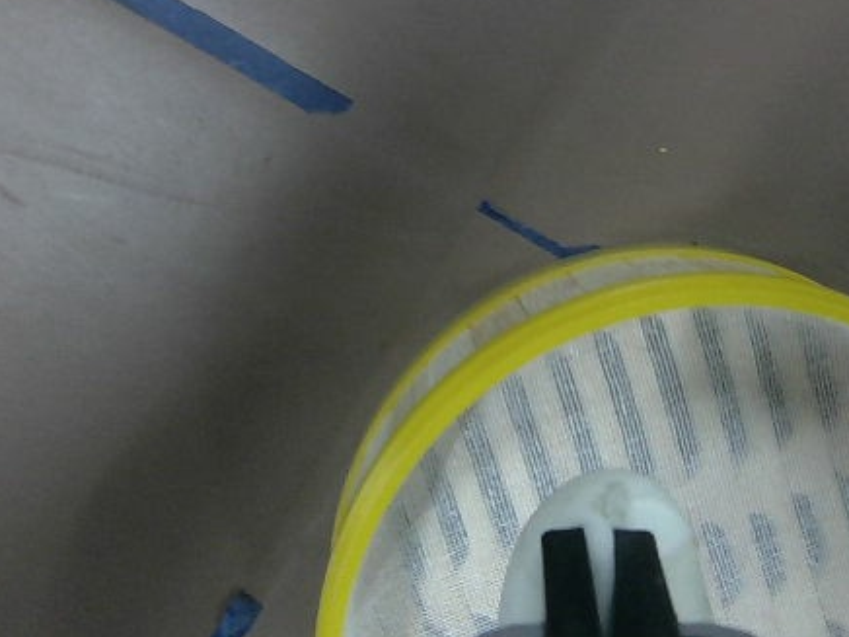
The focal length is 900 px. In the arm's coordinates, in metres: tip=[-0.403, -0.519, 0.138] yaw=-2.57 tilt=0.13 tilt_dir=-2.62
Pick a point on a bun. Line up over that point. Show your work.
Bun: at (614, 503)
Spot straight below the gripper: (538, 455)
Offset right in the picture ≈ 0.006 m
Offset up in the picture ≈ 0.013 m (as if seen from straight overhead; perspective puts the point's pixel below the landing spot)
Picture right, in the arm's axes = (cos(yaw), sin(yaw)) = (cos(-2.57), sin(-2.57)) = (-0.841, -0.541)
Picture up, in the arm's axes = (-sin(yaw), cos(yaw)) = (0.541, -0.841)
Move = offset right × picture right + offset up × picture up = 0.006 × (-0.841, -0.541) + 0.013 × (0.541, -0.841) = (0.002, -0.014) m
Target = tip + move = (-0.403, -0.519) + (0.002, -0.014) = (-0.401, -0.533) m
Length of the move = √(0.002² + (-0.014)²) = 0.014 m
Already lined up (within 0.02 m)? 0.014 < 0.02, so yes
